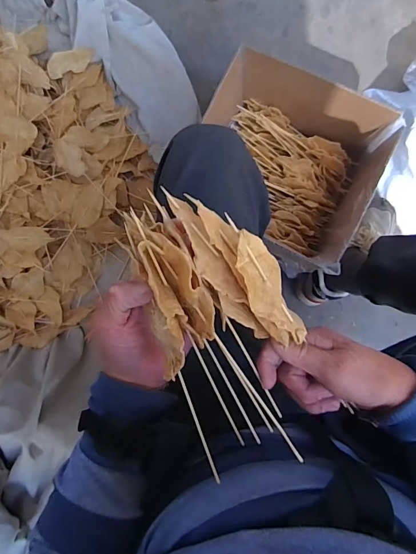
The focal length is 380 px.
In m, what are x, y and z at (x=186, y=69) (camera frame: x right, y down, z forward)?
(-0.052, -0.487, 0.890)

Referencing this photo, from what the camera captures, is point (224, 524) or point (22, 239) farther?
point (22, 239)

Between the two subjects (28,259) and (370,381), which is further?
(28,259)

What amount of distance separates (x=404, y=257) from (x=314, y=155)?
0.296 m

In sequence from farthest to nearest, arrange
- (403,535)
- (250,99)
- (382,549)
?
(250,99)
(403,535)
(382,549)

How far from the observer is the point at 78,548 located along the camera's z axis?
1.101ft

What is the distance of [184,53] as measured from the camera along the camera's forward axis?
35.29 inches

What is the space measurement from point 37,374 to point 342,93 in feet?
2.506

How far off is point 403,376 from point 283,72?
1.929 feet

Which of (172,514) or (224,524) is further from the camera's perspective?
(172,514)

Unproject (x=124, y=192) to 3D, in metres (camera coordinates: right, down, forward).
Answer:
(-0.184, -0.186, 0.837)

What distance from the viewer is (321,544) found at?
0.886ft

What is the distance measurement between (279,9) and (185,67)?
0.247 meters

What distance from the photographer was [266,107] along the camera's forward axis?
0.775 metres

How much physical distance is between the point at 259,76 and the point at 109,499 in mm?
714

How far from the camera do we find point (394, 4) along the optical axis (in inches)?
33.90

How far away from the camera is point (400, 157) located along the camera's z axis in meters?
0.813

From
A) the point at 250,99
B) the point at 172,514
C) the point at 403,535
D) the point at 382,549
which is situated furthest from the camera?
the point at 250,99

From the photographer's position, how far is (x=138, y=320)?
333 mm

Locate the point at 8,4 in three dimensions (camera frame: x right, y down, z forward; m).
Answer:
(-0.469, -0.641, 0.889)

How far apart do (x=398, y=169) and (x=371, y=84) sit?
8.17 inches

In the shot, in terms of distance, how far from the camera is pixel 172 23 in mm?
897

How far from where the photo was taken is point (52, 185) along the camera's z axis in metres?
0.802
